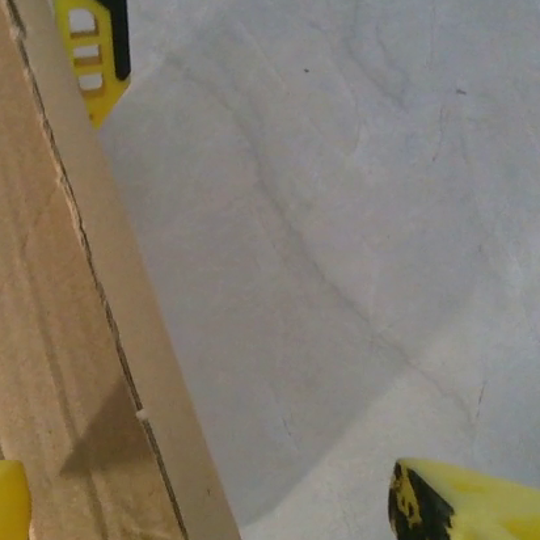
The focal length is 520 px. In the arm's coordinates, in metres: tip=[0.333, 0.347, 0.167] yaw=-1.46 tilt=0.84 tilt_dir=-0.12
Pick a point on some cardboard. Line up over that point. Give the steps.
Cardboard: pixel (80, 391)
Going straight down, the gripper lands at: (124, 485)
Error right in the picture ≈ -0.023 m
Error up in the picture ≈ 0.019 m
Picture right, in the arm's axes = (cos(yaw), sin(yaw)) = (cos(-1.46), sin(-1.46)) = (0.111, -0.994)
Picture up, in the arm's axes = (-sin(yaw), cos(yaw)) = (0.994, 0.111)
Move = error right * picture right + error up * picture up = -0.023 * (0.111, -0.994) + 0.019 * (0.994, 0.111) = (0.016, 0.025) m
New position = tip + move = (0.333, 0.347) + (0.016, 0.025) = (0.349, 0.372) m
Distance to move = sqrt(0.016^2 + 0.025^2) = 0.030 m
Lined up already (within 0.02 m)? 0.030 >= 0.02, so no
